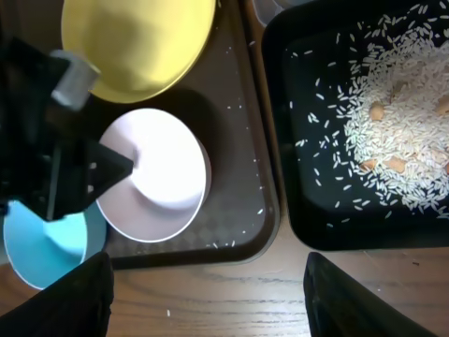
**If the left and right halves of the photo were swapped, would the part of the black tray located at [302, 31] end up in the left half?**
yes

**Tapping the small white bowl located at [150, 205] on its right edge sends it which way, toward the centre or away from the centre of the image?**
away from the centre

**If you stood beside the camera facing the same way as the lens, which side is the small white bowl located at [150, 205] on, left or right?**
left

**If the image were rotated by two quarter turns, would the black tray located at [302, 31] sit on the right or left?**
left

